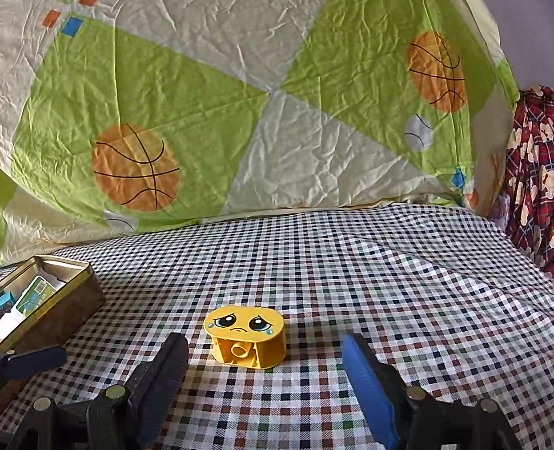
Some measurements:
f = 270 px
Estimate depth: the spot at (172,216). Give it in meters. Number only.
0.444
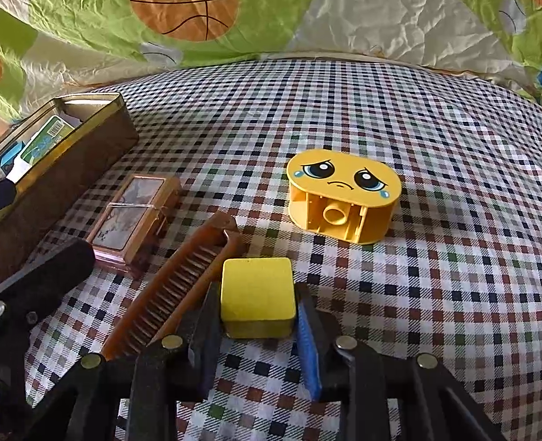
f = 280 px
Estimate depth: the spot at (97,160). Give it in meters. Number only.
0.202
